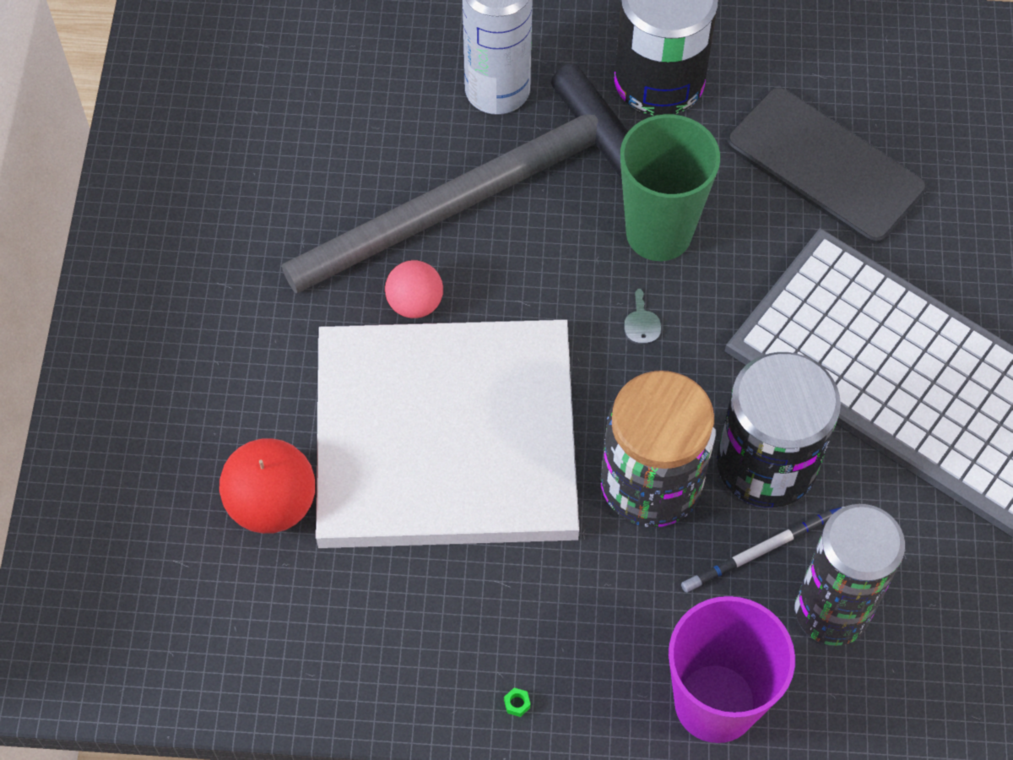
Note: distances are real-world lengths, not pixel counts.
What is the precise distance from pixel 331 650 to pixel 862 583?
371 millimetres

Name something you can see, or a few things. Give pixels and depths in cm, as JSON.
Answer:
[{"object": "nut", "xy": [518, 694], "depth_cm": 127.4}, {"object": "cup", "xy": [667, 170], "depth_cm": 142.2}]

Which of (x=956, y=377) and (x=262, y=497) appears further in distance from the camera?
(x=956, y=377)

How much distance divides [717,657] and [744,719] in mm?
97

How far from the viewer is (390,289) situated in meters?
1.389

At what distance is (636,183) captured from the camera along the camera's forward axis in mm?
1345

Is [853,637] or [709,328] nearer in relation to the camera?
[853,637]

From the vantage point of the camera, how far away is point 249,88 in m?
1.514

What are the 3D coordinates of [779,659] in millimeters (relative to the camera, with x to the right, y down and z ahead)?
(179, 183, 1212)

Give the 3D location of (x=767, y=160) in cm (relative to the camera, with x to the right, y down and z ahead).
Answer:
(20.8, -17.4, 147.3)

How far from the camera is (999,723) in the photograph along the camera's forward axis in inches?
50.06

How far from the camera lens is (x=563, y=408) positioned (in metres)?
1.359

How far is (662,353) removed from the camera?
140.3 cm

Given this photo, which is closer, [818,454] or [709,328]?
[818,454]

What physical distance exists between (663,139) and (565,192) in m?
0.109

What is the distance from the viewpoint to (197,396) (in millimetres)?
1385

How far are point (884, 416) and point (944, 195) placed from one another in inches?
8.51

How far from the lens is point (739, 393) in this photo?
1.264m
